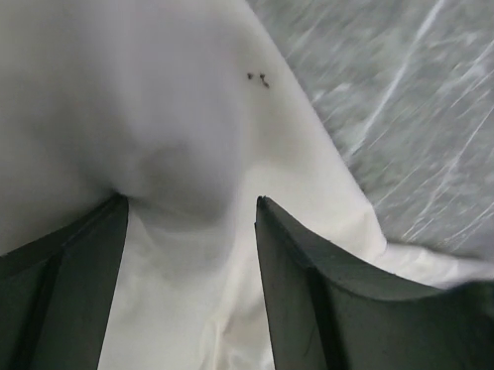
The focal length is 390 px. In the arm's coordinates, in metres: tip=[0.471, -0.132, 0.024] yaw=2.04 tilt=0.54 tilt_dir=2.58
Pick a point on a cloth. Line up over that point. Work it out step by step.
Cloth: pixel (73, 55)
Spot straight below the gripper: (180, 192)
Offset right in the picture ≈ -0.031 m
Offset up in the picture ≈ 0.061 m
Picture right, in the arm's axes = (cos(yaw), sin(yaw)) = (cos(2.04), sin(2.04)) = (-0.452, 0.892)
Picture up, in the arm's axes = (-sin(yaw), cos(yaw)) = (-0.892, -0.452)
Move = offset right · picture right + offset up · picture up = -0.031 · (-0.452, 0.892) + 0.061 · (-0.892, -0.452) = (-0.040, -0.055) m
Target = tip + move = (0.471, -0.132) + (-0.040, -0.055) = (0.431, -0.187) m
Length of the move = √((-0.040)² + (-0.055)²) = 0.068 m
Lined up to begin with (within 0.02 m)? 0.068 ≥ 0.02, so no
